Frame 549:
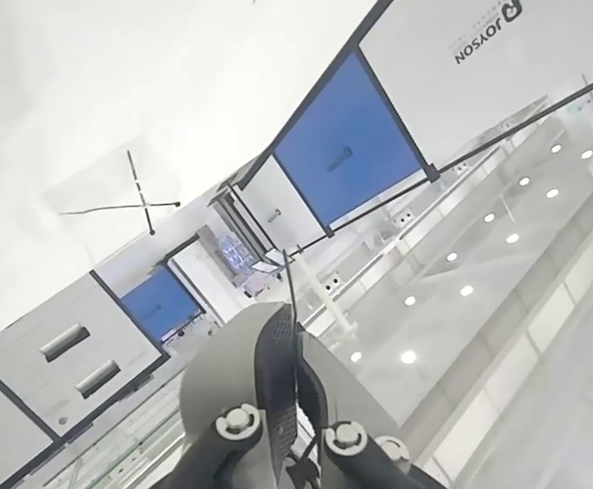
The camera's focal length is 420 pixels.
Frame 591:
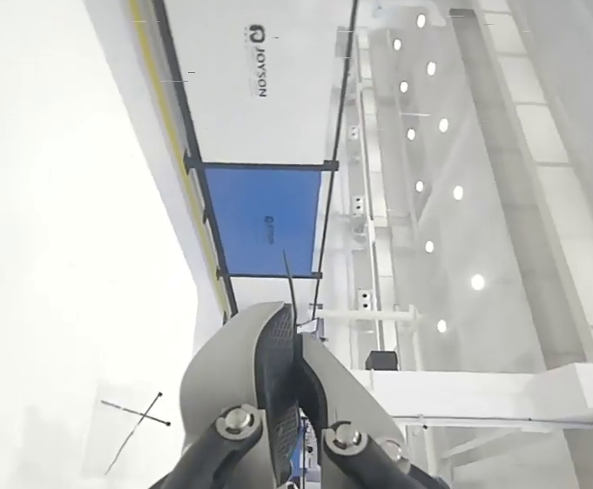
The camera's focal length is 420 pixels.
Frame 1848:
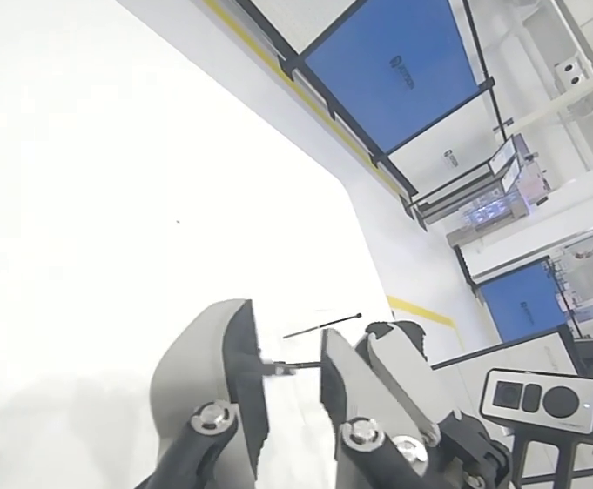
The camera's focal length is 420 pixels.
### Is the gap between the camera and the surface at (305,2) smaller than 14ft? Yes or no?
yes

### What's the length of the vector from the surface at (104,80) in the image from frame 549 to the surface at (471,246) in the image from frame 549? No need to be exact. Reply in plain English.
About 20ft.

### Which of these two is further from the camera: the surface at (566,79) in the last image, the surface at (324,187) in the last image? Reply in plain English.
The farther one is the surface at (566,79) in the last image.

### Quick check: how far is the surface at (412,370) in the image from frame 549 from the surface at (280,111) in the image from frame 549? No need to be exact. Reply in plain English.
Roughly 15ft in a straight line.

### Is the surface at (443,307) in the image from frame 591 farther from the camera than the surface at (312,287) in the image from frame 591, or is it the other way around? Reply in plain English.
I think the surface at (443,307) in the image from frame 591.

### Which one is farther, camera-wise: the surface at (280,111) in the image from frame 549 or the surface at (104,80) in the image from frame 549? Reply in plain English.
The more distant is the surface at (280,111) in the image from frame 549.

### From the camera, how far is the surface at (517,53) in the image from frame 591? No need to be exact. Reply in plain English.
I'd say 16ft.

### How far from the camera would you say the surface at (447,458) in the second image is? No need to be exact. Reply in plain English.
About 14ft from the camera.

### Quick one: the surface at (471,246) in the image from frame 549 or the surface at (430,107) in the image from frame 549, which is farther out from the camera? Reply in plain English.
The surface at (471,246) in the image from frame 549.

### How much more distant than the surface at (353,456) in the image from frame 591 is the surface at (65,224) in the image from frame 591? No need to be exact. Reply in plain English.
Close to 1ft.

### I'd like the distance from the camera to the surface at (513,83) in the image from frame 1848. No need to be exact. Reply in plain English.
Its depth is about 14ft.

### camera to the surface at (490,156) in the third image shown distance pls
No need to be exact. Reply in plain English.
Its depth is about 11ft.

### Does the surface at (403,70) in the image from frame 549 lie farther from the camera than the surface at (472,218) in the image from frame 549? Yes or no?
no

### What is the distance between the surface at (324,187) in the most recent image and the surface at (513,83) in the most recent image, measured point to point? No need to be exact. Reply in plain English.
It comes to 14ft.

